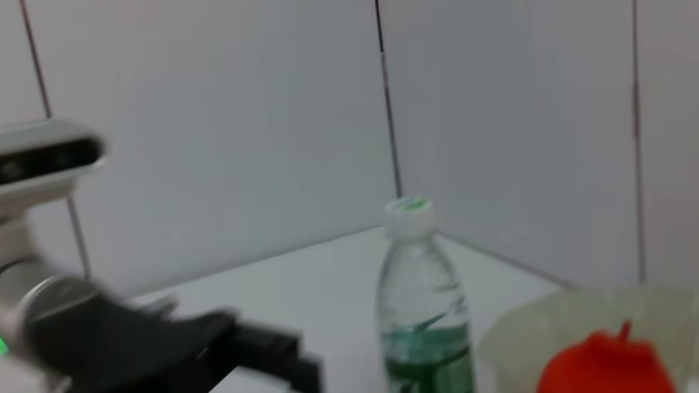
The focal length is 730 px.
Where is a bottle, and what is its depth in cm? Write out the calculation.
Location: (425, 348)
Edges: (381, 336), (469, 328)
Span in the image = √((469 - 381)² + (336 - 328)²) = 88 px
Actual span ≈ 5.6 cm
Depth = focal length × actual span / span in the image = 730 × 5.6 / 88 = 46.5 cm
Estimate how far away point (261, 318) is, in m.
0.75
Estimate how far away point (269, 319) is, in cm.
74.2
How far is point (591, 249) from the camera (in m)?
0.70
